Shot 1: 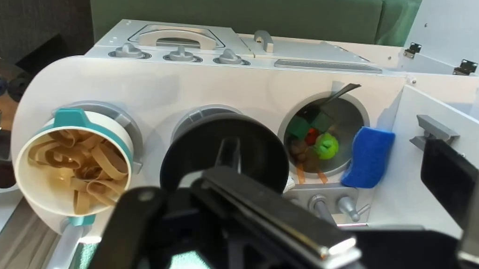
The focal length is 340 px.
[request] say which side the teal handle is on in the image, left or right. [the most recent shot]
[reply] Left.
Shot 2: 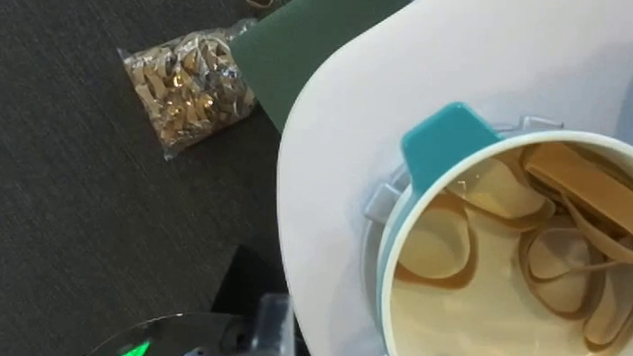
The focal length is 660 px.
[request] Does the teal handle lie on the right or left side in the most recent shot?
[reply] Right.
